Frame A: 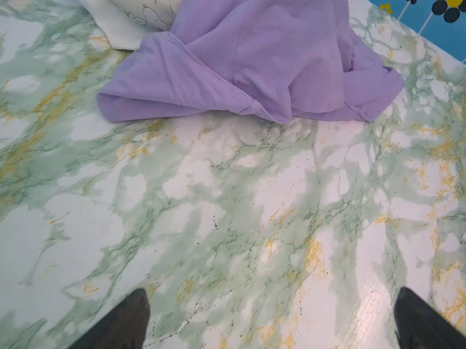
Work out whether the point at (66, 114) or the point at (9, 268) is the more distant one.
Farther: the point at (66, 114)

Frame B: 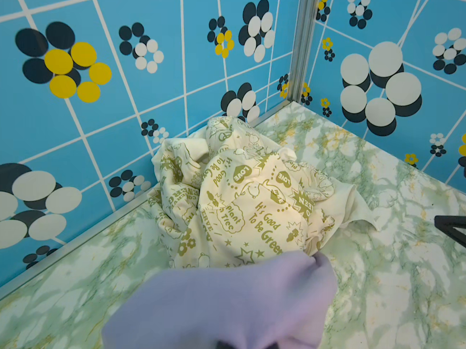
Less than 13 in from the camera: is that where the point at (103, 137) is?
no

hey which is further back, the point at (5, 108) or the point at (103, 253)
The point at (103, 253) is the more distant one.

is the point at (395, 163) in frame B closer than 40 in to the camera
yes

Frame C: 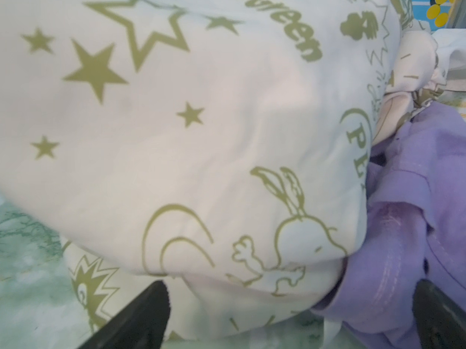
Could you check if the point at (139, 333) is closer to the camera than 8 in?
yes

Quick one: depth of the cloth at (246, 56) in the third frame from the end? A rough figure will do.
10 in.

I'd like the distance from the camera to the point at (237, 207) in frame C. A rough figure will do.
3 in, roughly.

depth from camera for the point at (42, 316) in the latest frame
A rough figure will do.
Its depth is about 8 in.

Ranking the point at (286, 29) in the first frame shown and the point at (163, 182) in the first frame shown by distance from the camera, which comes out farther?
The point at (163, 182) in the first frame shown is further.

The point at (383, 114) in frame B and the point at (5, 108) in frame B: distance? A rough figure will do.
Just about 30 in.

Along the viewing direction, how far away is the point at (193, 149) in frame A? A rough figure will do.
I'd say 12 in.

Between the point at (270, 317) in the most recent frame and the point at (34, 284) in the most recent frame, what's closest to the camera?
The nearer one is the point at (270, 317) in the most recent frame.

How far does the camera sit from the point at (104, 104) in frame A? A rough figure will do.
The depth is 12 in.

